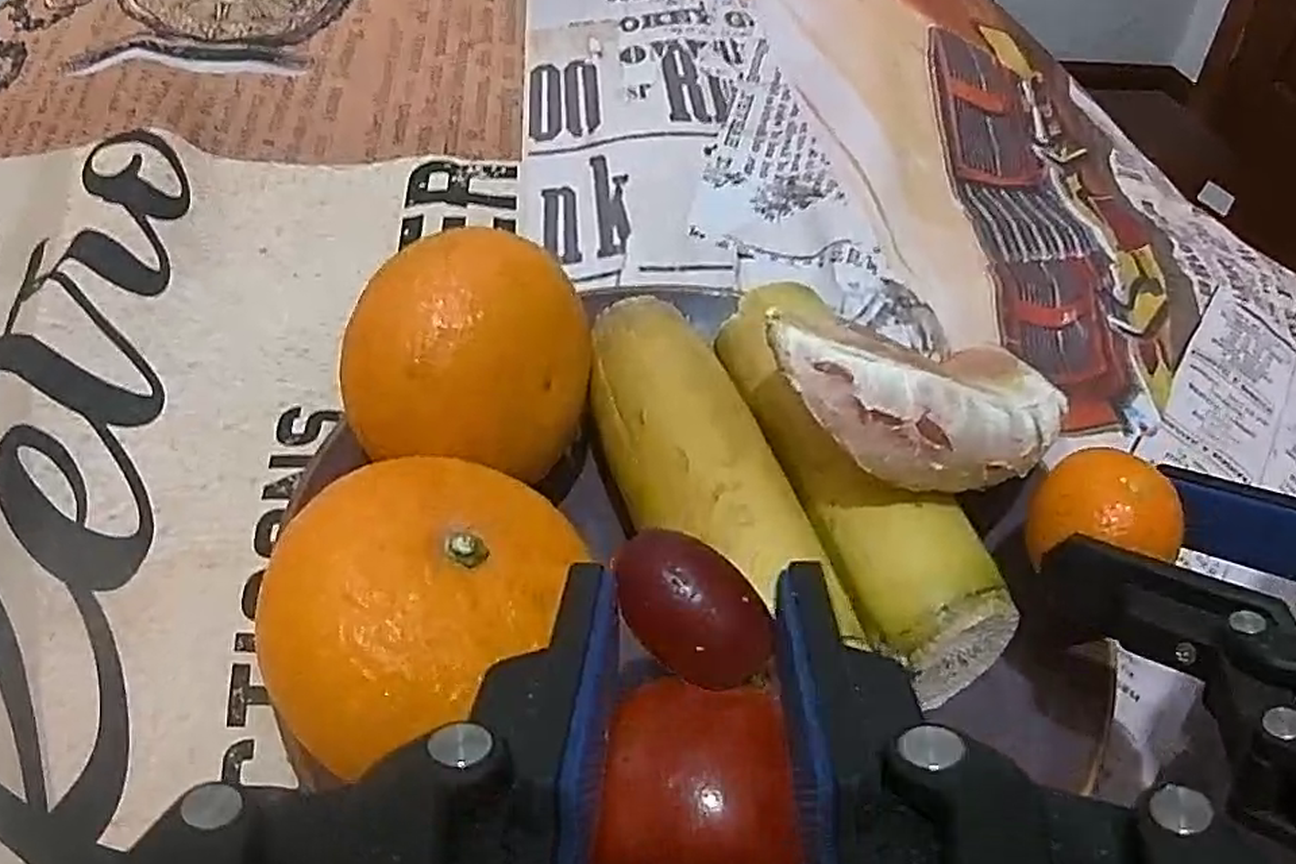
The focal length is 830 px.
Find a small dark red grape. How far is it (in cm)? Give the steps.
Location: (693, 609)
Edges: (648, 653), (734, 567)
Size in pixels = sqrt((734 - 648)**2 + (653 - 567)**2) = 122 px
Physical size ~ 1.9 cm
Distance = focal length * physical size / size in pixels = 830 * 1.9 / 122 = 12.9 cm
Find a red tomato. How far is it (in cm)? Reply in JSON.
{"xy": [693, 810], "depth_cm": 11.6}
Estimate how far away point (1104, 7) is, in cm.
165.4
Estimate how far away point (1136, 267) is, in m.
0.300
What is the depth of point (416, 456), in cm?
14.7
